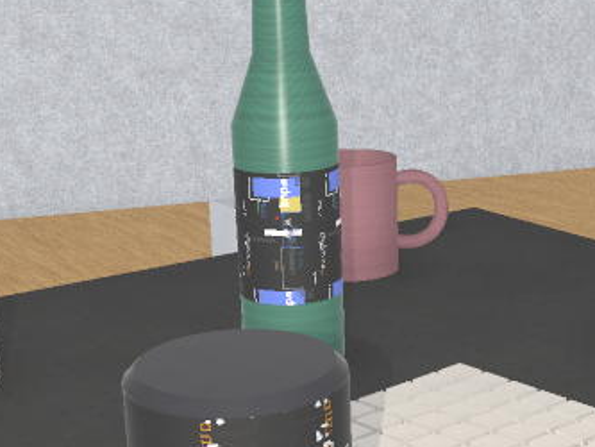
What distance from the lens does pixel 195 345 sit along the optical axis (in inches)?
16.50

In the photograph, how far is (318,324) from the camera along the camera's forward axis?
0.70 m

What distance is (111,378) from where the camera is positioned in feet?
2.32

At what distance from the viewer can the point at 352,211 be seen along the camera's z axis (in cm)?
86.6

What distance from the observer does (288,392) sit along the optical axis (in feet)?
1.23

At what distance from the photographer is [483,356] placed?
2.347 feet

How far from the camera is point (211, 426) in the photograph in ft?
1.21

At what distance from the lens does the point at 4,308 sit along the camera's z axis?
0.85 m
